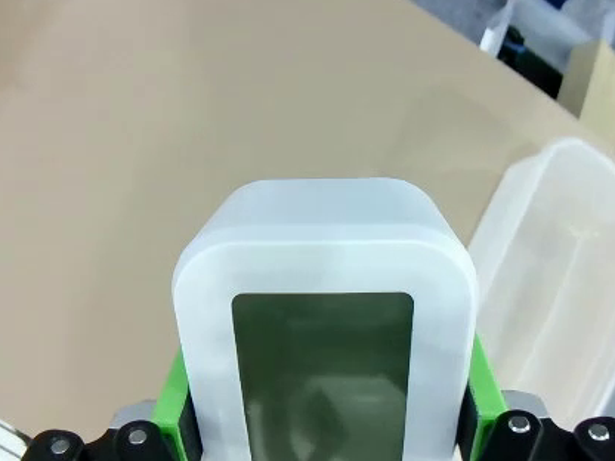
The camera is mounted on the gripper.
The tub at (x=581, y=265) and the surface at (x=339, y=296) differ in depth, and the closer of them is the surface at (x=339, y=296).
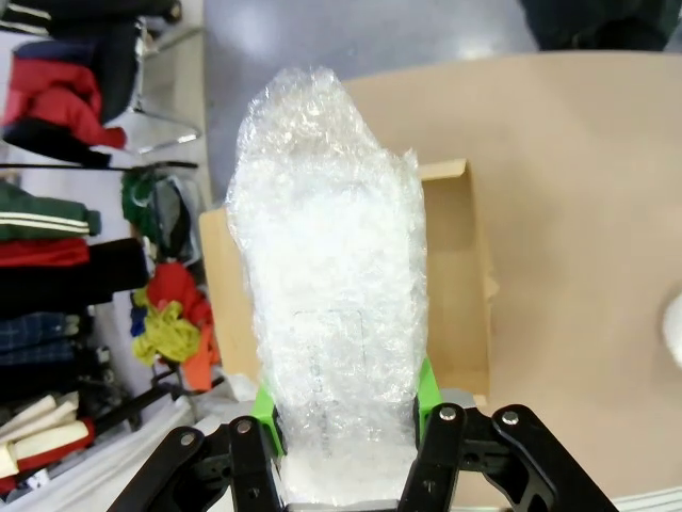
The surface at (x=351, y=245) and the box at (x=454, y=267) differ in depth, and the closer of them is the surface at (x=351, y=245).
